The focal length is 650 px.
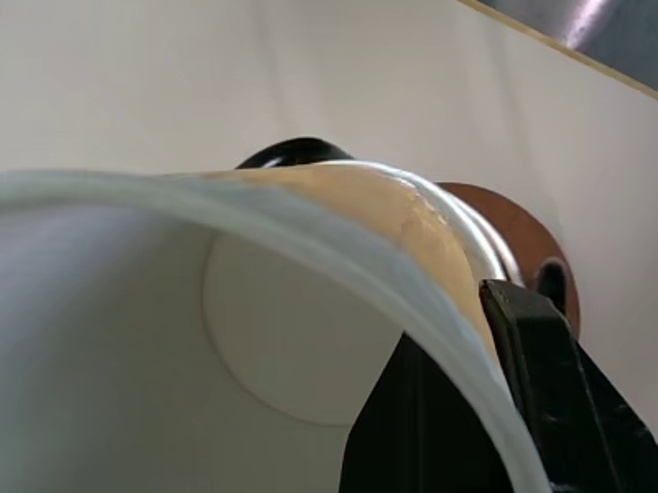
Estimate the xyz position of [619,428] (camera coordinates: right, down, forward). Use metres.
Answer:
(0.029, 0.018, 0.061)

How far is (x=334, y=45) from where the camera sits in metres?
0.285

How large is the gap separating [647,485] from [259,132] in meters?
0.255

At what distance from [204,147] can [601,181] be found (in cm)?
17.4

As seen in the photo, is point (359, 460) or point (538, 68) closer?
point (359, 460)

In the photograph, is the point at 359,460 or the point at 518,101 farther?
the point at 518,101

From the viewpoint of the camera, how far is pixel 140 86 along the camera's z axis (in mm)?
314

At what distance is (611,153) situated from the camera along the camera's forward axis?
0.248m

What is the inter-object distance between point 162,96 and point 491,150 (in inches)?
6.07

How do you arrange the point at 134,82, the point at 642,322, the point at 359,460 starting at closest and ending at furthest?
the point at 359,460, the point at 642,322, the point at 134,82

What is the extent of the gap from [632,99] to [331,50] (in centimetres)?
12.8

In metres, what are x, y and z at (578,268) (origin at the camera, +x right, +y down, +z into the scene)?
(0.100, 0.009, 0.251)

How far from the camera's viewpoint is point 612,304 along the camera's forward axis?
24.6cm

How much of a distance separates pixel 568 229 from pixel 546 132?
0.041 metres

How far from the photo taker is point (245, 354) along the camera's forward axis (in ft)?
0.452

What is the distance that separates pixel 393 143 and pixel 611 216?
0.094 metres

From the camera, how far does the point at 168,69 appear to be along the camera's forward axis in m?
0.310

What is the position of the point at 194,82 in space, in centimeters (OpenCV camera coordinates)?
(-6.1, -7.5, 30.5)

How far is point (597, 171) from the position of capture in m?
0.250

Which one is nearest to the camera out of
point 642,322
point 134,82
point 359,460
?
point 359,460

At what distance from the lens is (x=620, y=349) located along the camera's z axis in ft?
0.803

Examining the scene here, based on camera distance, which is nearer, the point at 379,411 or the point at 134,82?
the point at 379,411

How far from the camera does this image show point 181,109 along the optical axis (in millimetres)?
307
